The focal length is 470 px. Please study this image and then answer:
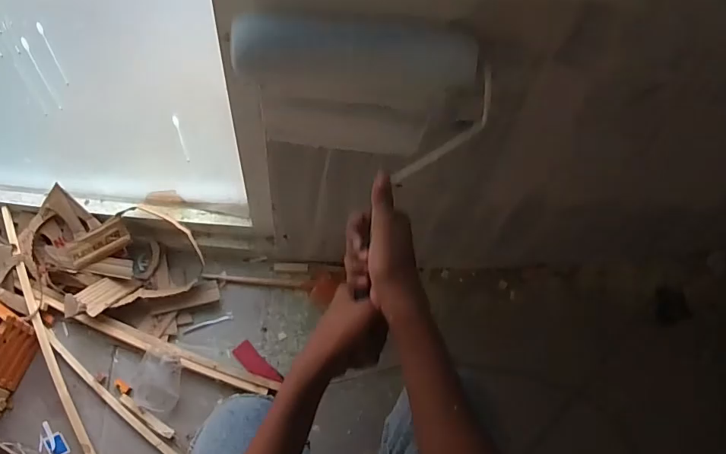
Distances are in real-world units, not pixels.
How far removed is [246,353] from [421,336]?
1.865ft

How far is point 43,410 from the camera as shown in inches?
29.56

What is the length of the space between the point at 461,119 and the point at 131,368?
76.4cm

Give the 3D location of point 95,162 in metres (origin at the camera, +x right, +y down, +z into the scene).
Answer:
(-0.508, -0.112, 0.778)

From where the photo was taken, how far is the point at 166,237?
887mm

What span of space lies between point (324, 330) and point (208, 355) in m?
0.507

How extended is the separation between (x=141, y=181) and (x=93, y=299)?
266 mm

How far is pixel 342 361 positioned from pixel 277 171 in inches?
12.85

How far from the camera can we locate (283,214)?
0.793m

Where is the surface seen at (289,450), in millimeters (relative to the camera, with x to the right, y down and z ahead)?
(-60, 213, 402)

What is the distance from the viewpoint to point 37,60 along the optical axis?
1.707 ft

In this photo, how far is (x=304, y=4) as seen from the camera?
391mm

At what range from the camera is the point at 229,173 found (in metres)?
0.769

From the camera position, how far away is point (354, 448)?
2.814ft

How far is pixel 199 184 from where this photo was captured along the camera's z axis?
841 millimetres

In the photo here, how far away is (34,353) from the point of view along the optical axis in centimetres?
77.9

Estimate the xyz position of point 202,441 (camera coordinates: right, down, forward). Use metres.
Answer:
(-0.200, 0.299, 0.558)
